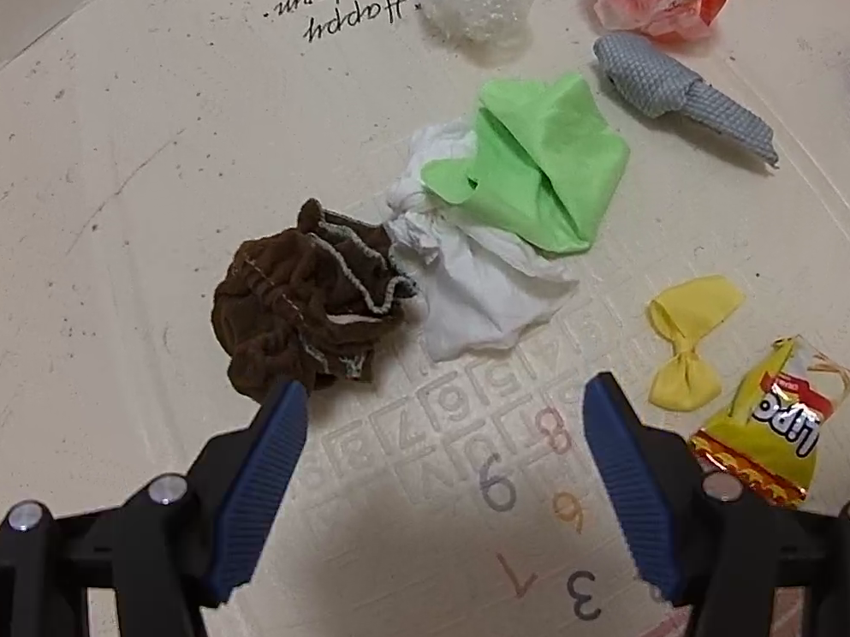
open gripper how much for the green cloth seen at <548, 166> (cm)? 8.2 cm
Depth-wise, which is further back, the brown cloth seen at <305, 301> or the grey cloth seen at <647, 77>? the grey cloth
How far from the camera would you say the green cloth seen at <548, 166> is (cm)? 24.9 cm
